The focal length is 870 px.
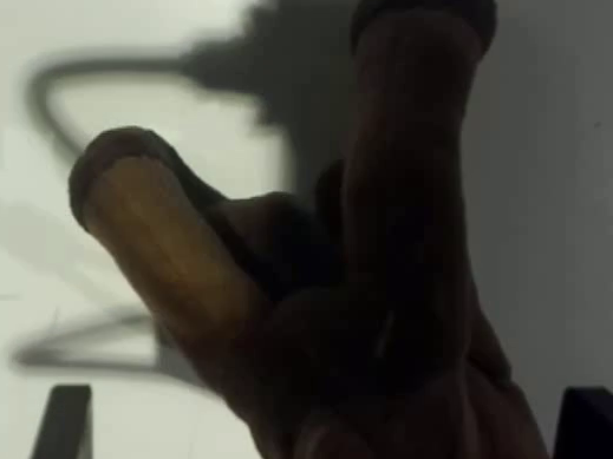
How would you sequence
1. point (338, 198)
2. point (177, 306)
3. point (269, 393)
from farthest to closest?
point (338, 198), point (177, 306), point (269, 393)

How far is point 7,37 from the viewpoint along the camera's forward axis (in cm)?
24.1

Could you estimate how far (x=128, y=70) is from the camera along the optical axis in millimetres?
241

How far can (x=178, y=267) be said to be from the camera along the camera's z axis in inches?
7.78

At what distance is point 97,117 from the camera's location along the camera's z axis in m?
0.245

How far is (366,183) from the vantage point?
185 mm

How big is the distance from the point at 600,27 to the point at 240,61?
88mm

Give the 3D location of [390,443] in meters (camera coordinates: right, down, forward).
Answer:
(0.015, 0.040, 0.163)

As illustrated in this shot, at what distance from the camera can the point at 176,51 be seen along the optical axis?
238 millimetres

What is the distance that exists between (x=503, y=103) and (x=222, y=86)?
0.238 ft

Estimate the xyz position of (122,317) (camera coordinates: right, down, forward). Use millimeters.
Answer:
(-57, 27, 261)

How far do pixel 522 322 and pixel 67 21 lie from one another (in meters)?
0.151

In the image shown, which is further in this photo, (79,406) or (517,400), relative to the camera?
(517,400)

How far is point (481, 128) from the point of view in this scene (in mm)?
237

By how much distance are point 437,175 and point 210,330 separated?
0.058 m

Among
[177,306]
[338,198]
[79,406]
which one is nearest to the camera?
[79,406]

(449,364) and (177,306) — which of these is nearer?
(449,364)

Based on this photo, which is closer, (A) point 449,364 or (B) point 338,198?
(A) point 449,364

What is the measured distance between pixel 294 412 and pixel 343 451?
1.3 cm

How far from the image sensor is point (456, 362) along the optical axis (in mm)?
176

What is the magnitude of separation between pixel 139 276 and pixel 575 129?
11.6cm

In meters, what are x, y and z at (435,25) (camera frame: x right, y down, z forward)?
(0.027, -0.045, 0.203)

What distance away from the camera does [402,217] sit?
18.0cm
